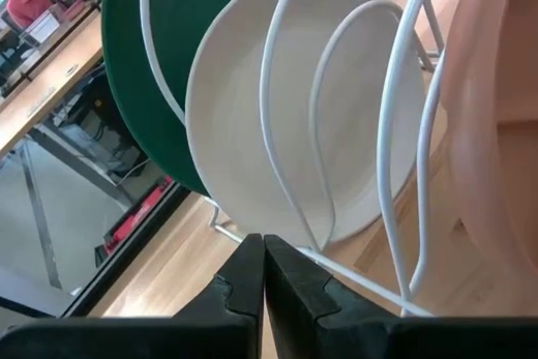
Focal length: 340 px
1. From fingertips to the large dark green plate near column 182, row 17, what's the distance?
Distance is 0.176 meters.
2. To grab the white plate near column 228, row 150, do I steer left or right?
My answer: left.
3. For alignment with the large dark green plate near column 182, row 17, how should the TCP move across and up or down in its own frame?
It's 0.043 meters left and 0.087 meters up in the gripper's frame.
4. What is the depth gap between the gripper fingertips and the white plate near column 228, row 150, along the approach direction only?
Around 0.122 meters forward.
